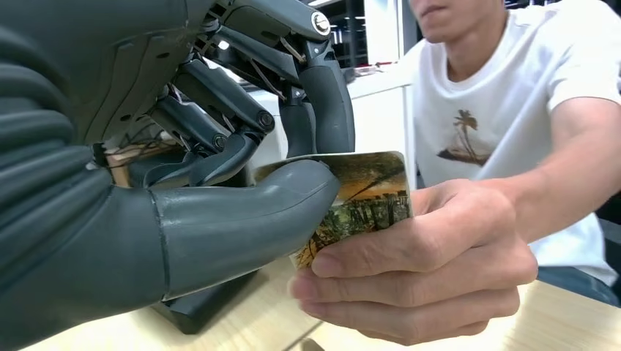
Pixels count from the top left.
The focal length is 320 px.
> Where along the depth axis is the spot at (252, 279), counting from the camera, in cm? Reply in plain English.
Roughly 43.0 cm from the viewpoint.
